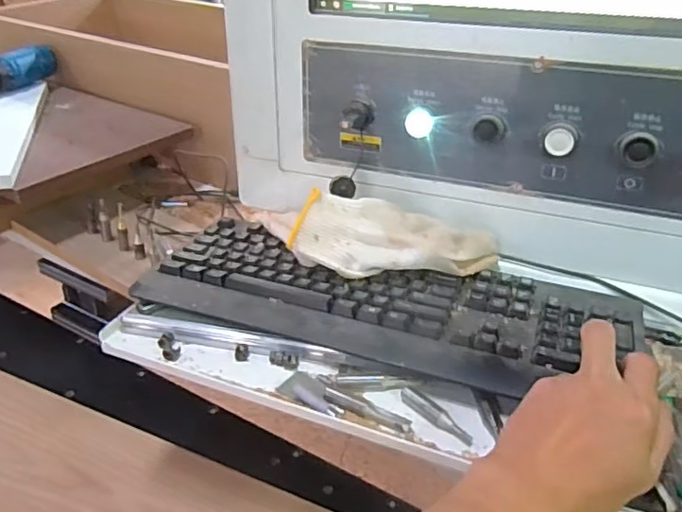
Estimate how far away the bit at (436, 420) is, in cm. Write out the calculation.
Edges: (401, 389), (473, 442)
Real size ≈ 6.8 cm
Size in the image = √((473 - 401)² + (442 - 389)²) = 89 px
Focal length ≈ 580 px
Distance from the camera = focal length · real size / size in the image = 580 · 6.8 / 89 = 44.3 cm
